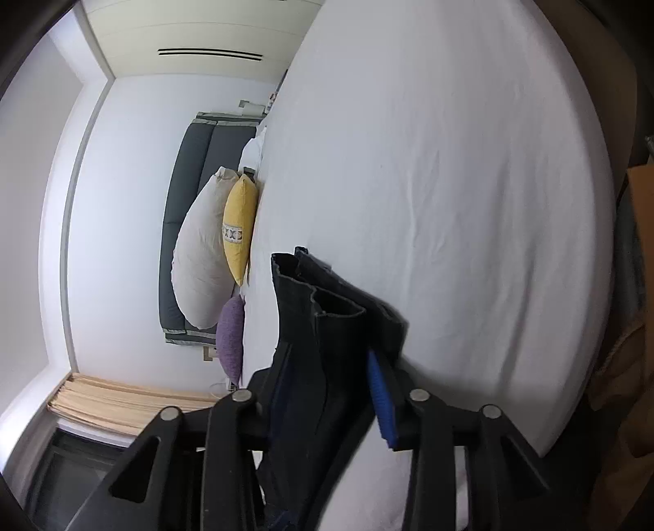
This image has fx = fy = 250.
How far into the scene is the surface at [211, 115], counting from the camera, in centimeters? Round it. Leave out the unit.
161
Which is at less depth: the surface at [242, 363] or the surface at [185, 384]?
surface at [242, 363]
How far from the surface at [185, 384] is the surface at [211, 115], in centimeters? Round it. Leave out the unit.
242
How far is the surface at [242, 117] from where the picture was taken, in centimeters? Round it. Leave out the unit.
168
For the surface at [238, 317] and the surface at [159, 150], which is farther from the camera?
surface at [159, 150]
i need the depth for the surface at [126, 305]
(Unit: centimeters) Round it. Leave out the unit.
166
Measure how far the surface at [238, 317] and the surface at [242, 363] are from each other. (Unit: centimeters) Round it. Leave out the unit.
21
